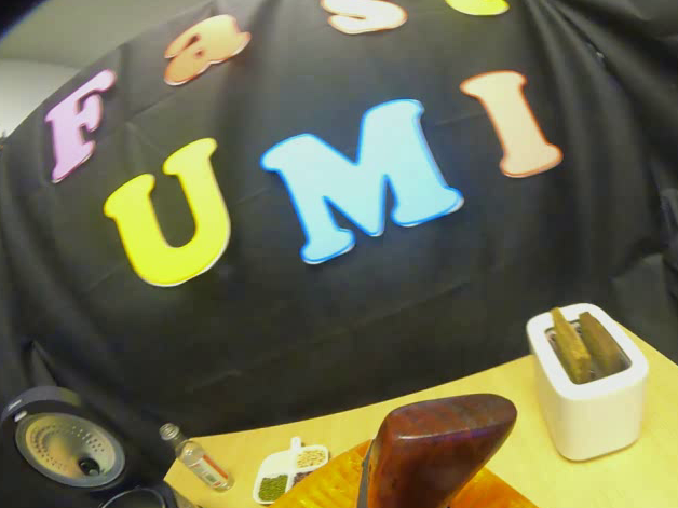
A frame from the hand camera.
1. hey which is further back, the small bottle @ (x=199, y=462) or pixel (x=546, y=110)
pixel (x=546, y=110)
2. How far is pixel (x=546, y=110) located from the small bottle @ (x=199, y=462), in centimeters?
121.2 cm
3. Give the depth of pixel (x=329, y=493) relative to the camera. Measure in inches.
3.4 in
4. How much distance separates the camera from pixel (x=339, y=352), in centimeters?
78.3 cm
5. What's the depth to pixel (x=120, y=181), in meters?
0.813 m
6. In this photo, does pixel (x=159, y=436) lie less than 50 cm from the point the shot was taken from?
nope
